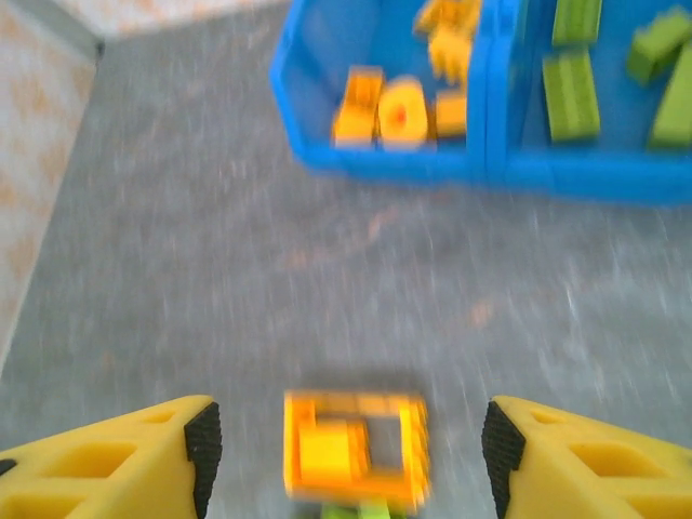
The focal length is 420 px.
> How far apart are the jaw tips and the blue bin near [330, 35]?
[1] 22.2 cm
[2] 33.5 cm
[2] 33.5 cm
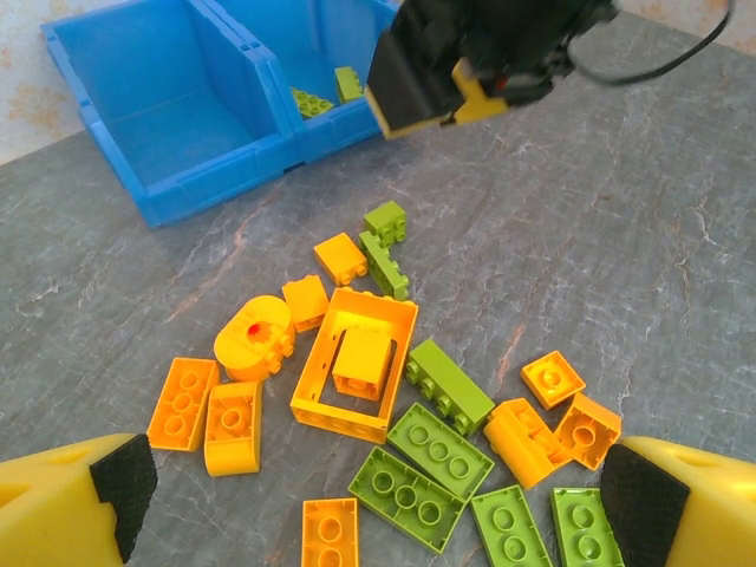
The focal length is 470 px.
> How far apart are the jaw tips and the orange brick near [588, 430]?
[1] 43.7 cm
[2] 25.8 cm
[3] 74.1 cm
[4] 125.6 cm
[2] 25.8 cm
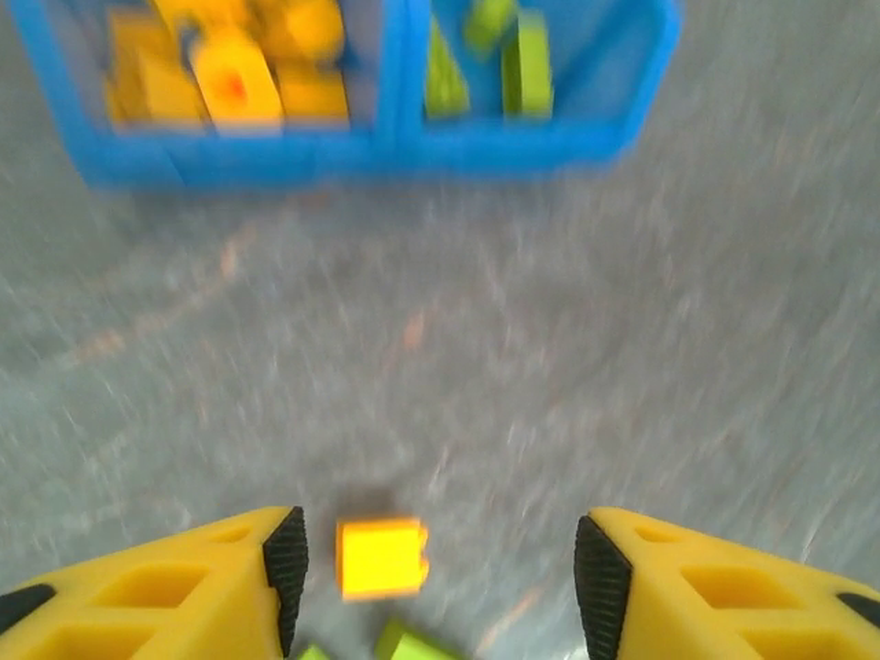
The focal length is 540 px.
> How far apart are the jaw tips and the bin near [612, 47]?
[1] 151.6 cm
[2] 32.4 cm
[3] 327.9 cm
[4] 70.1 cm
[2] 32.4 cm
